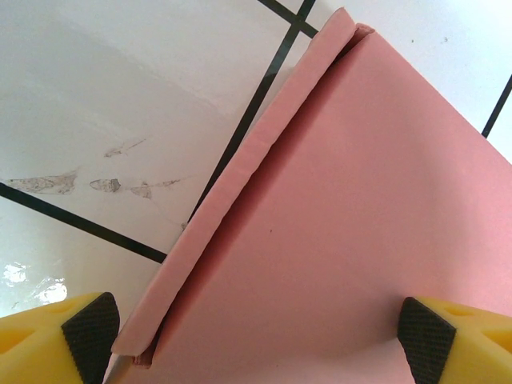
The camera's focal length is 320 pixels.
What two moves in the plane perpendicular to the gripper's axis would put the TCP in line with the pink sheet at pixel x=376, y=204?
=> 36 mm right / 26 mm up.
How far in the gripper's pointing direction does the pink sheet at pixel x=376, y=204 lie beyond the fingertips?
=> 17 mm.
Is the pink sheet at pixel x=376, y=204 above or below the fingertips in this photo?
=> Above.
